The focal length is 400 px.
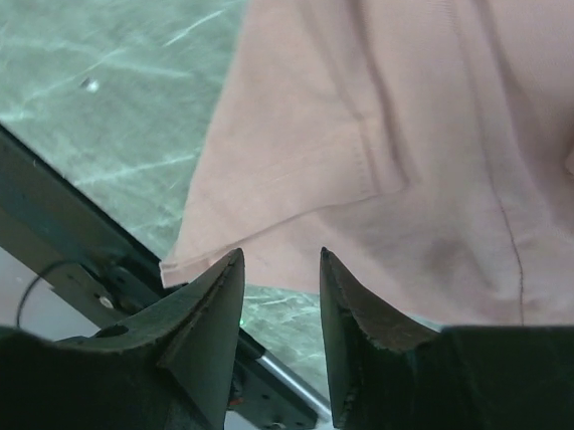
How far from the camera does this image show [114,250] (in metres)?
0.261

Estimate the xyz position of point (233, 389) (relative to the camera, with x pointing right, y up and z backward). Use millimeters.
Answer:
(-40, -132, -301)

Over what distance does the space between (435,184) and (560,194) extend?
0.044m

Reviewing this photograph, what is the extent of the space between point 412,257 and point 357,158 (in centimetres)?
5.8

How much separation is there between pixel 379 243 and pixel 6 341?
167 mm

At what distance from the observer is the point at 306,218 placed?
0.191 metres

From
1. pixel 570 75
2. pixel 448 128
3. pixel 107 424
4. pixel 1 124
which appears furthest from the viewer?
pixel 1 124

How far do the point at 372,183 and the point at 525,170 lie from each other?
57 mm

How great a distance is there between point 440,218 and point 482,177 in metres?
0.025

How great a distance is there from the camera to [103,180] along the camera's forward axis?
0.222 metres

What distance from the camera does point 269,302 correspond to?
24.4 centimetres

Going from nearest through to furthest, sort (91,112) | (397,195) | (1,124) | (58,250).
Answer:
(397,195)
(91,112)
(1,124)
(58,250)

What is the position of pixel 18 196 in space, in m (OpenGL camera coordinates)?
(-0.173, 0.012, -0.256)

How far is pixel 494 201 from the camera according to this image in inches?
6.07

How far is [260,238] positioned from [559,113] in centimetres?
14.0

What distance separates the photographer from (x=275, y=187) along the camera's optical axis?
0.185 meters

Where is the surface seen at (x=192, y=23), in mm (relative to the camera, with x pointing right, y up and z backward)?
(-36, 73, -149)

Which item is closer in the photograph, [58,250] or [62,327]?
[58,250]

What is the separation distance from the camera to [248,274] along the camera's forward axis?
23.2 cm

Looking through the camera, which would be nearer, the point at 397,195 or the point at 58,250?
the point at 397,195

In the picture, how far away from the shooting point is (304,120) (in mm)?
159

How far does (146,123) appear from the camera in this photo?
0.612 ft

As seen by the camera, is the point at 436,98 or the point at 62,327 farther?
the point at 62,327
